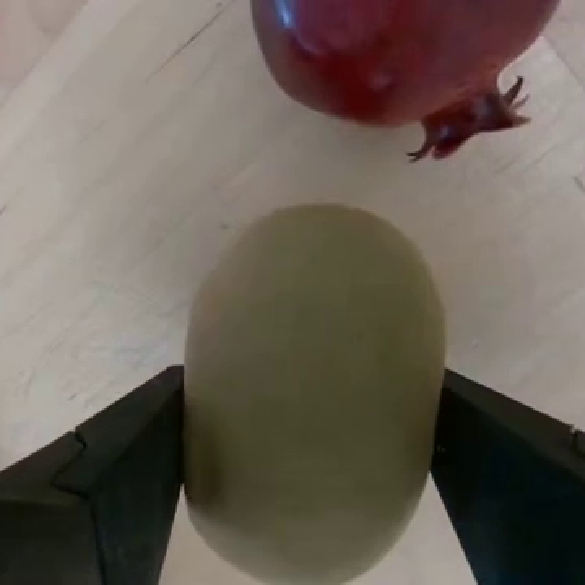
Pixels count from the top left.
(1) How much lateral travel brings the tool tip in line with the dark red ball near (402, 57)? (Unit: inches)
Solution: 0.4 right
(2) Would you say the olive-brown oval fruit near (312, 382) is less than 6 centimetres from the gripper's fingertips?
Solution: Yes.
